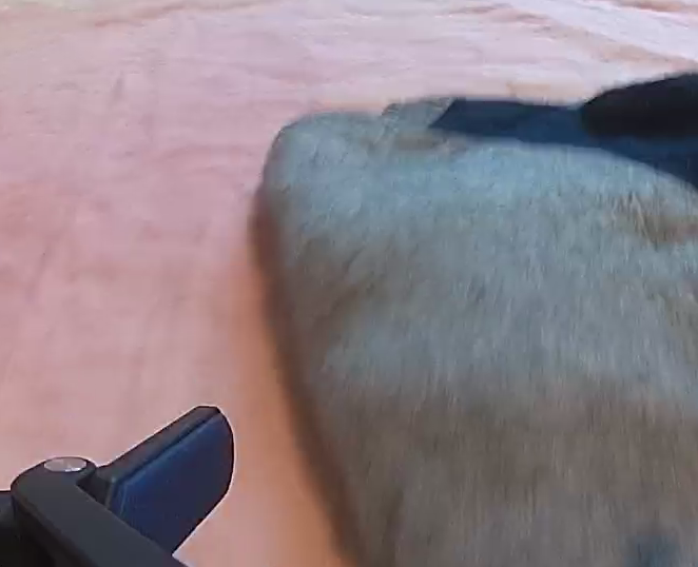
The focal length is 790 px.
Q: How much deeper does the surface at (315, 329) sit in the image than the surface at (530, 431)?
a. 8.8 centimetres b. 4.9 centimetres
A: b
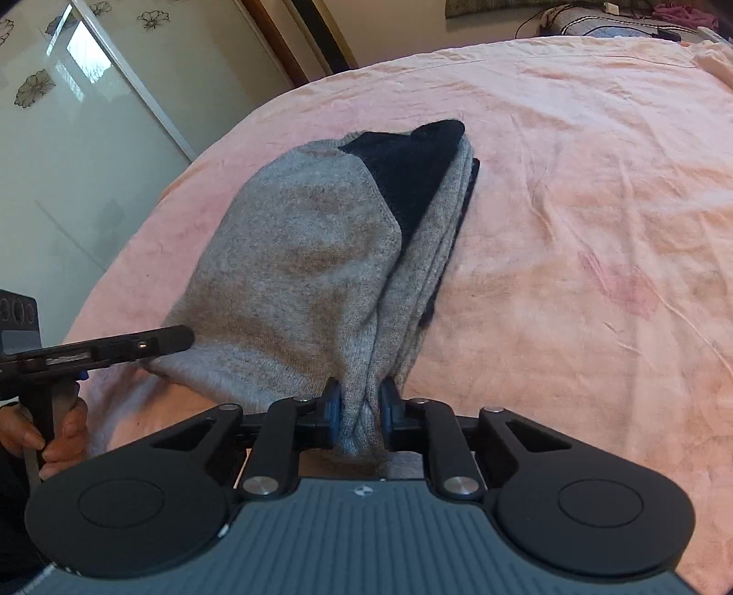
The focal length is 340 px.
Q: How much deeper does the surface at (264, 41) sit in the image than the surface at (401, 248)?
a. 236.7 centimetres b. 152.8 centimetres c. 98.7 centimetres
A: c
